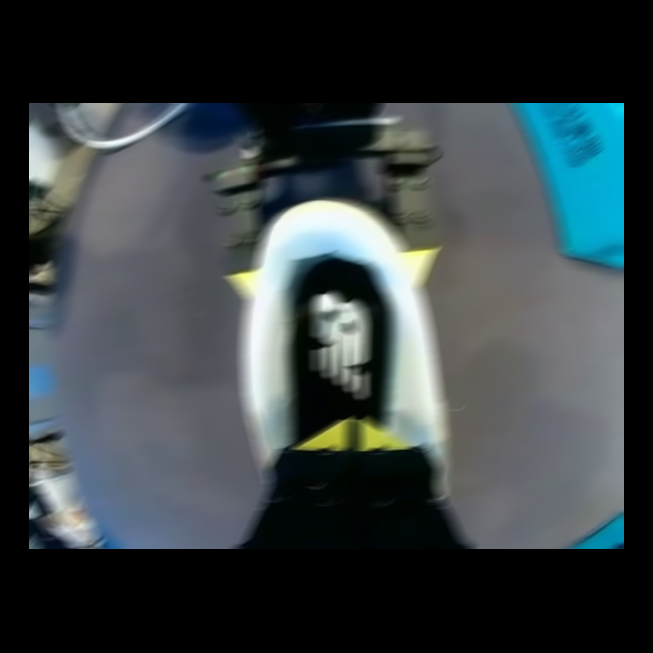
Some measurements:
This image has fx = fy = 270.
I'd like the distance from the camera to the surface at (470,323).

~19.2cm

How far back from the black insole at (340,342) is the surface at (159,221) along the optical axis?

~7.3cm

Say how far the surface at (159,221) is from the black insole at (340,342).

~21.9cm

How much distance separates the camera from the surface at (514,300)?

~19.0cm

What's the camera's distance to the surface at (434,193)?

~20.0cm

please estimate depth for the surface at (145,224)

~21.8cm

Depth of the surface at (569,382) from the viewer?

~18.0cm

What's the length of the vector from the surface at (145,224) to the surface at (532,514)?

~51.0cm

